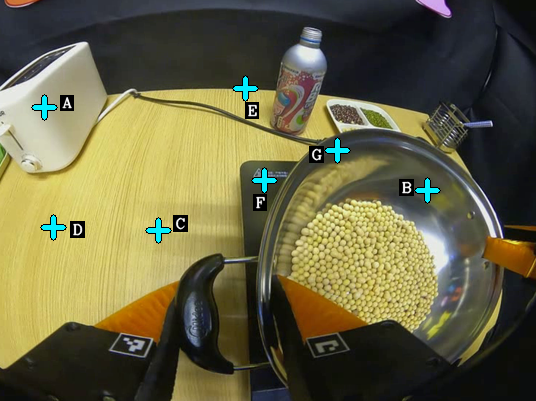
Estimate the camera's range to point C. ~23.9 centimeters
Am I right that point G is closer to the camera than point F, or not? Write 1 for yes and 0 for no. 1
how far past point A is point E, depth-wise ~32.0 centimeters
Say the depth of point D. ~20.2 centimeters
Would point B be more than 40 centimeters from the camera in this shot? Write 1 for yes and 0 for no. 0
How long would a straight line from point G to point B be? ~13.9 centimeters
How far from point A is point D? ~17.5 centimeters
